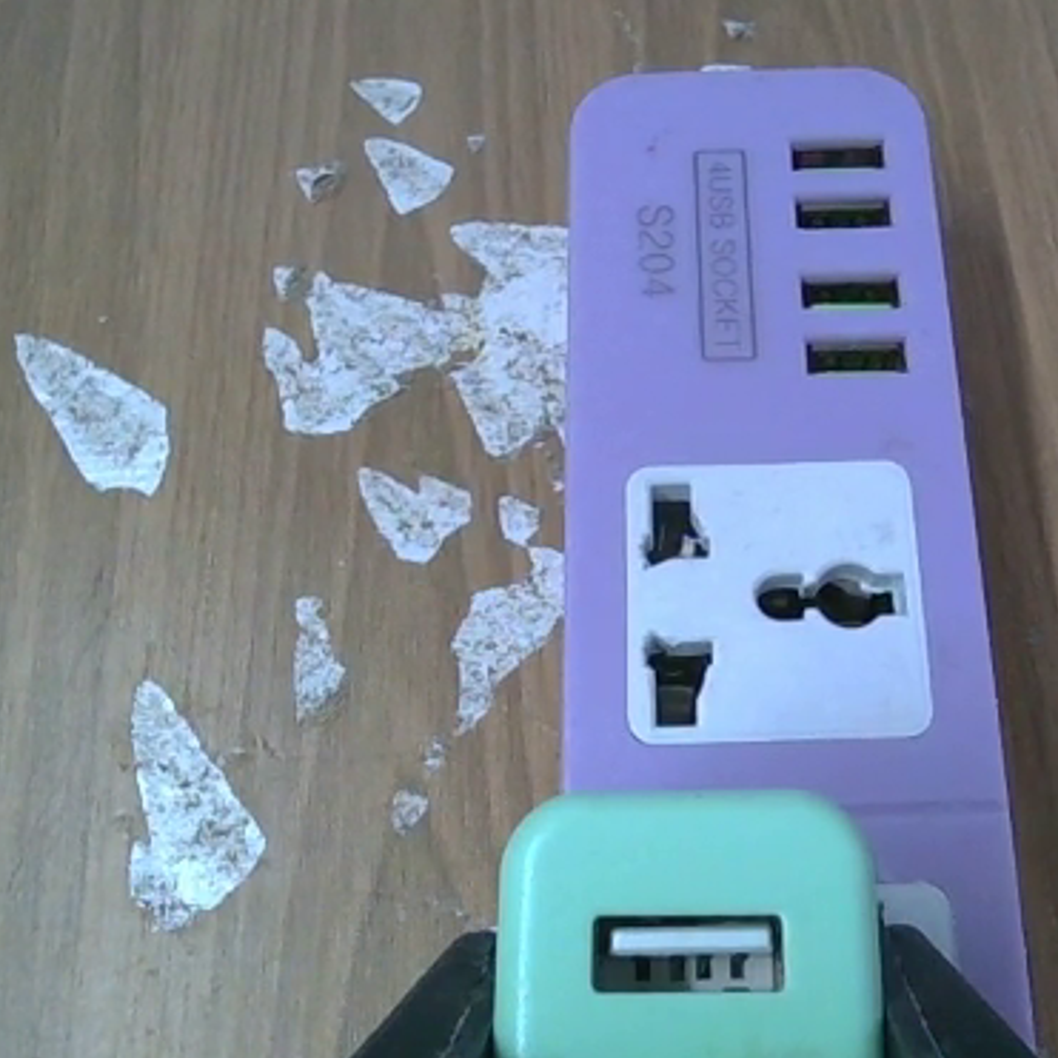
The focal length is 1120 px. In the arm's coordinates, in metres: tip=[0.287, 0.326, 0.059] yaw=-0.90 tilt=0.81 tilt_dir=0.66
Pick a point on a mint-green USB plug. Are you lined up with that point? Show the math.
Mint-green USB plug: pixel (688, 951)
Spot straight below the gripper: (688, 995)
Gap right in the picture ≈ 0.000 m
Gap up in the picture ≈ 0.003 m
Picture right, in the arm's axes = (cos(yaw), sin(yaw)) = (cos(-0.90), sin(-0.90)) = (0.622, -0.783)
Picture up, in the arm's axes = (-sin(yaw), cos(yaw)) = (0.783, 0.622)
Move = gap right × picture right + gap up × picture up = 0.000 × (0.622, -0.783) + 0.003 × (0.783, 0.622) = (0.002, 0.002) m
Target = tip + move = (0.287, 0.326) + (0.002, 0.002) = (0.289, 0.328) m
Distance to move = √(0.002² + 0.002²) = 0.003 m
Lined up (within 0.02 m)? 0.003 < 0.02, so yes
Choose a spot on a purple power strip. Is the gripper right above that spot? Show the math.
Purple power strip: pixel (708, 178)
Spot straight below the gripper: (688, 995)
Gap right in the picture ≈ 0.003 m
Gap up in the picture ≈ 0.102 m
Picture right, in the arm's axes = (cos(yaw), sin(yaw)) = (cos(-0.90), sin(-0.90)) = (0.622, -0.783)
Picture up, in the arm's axes = (-sin(yaw), cos(yaw)) = (0.783, 0.622)
Move = gap right × picture right + gap up × picture up = 0.003 × (0.622, -0.783) + 0.102 × (0.783, 0.622) = (0.082, 0.061) m
Target = tip + move = (0.287, 0.326) + (0.082, 0.061) = (0.369, 0.387) m
Distance to move = √(0.082² + 0.061²) = 0.102 m
Lined up (within 0.02 m)? 0.102 ≥ 0.02, so no
